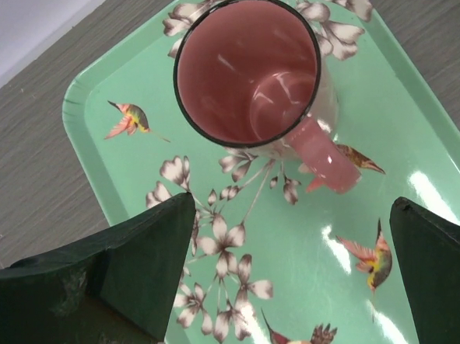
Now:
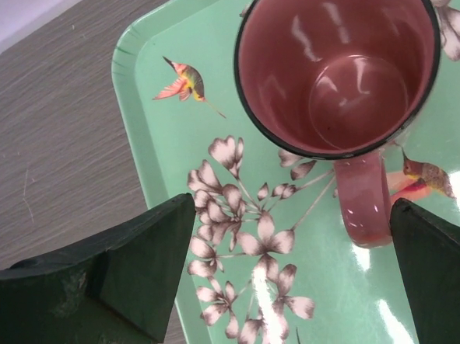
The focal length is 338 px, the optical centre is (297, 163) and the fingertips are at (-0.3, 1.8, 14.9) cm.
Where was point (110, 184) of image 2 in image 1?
[77, 222]
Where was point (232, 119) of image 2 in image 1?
[176, 142]
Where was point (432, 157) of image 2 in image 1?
[343, 140]
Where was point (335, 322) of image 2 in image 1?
[292, 295]
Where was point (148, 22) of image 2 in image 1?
[90, 74]
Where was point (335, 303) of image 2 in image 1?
[289, 278]
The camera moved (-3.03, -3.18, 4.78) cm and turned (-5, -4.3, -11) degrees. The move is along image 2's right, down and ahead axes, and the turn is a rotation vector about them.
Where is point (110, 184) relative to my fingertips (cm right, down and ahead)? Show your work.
In image 1: (77, 222)
Lens distortion: small
With the camera's turn undone = (77, 222) rotated by (5, 4.3, 11) degrees = (109, 152)
Disparity in y = 152 − 184 = -32 px
Pixels from centre = 152 − 163 = -11 px
Depth = (focal length × move down − pixels from centre × move ahead) ÷ disparity = (338 × (-3.18) − (-11) × 4.78) ÷ (-32) = (-1074.84 − (-52.58)) ÷ (-32) = -1022.26 ÷ (-32) = 31.9 cm
Right of the camera = (x − centre x) × depth ÷ focal length = (110 − 297) × 31.9 ÷ 338 = -17.6 cm
Down from the camera = (y − centre y) × depth ÷ focal length = (184 − 163) × 31.9 ÷ 338 = 2.0 cm
From the fingertips = (right, down, depth) − fingertips = (-17.6, 2.0, 31.9) − (-0.3, 1.8, 14.9) = (-17.3, 0.2, 17.0) cm
Would closing now pinch that exact spot? no
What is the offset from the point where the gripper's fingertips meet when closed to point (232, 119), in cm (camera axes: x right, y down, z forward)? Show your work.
In image 1: (176, 142)
Lens distortion: small
With the camera's turn undone = (176, 142) rotated by (5, 4.3, 11) degrees = (211, 93)
Disparity in y = 93 − 119 = -26 px
Pixels from centre = 93 − 163 = -70 px
Depth = (focal length × move down − pixels from centre × move ahead) ÷ disparity = (338 × (-3.18) − (-70) × 4.78) ÷ (-26) = (-1074.84 − (-334.6)) ÷ (-26) = -740.24 ÷ (-26) = 28.5 cm
Right of the camera = (x − centre x) × depth ÷ focal length = (232 − 297) × 28.5 ÷ 338 = -5.5 cm
Down from the camera = (y − centre y) × depth ÷ focal length = (119 − 163) × 28.5 ÷ 338 = -3.7 cm
From the fingertips = (right, down, depth) − fingertips = (-5.5, -3.7, 28.5) − (-0.3, 1.8, 14.9) = (-5.2, -5.5, 13.6) cm
Would closing now pinch that exact spot? no
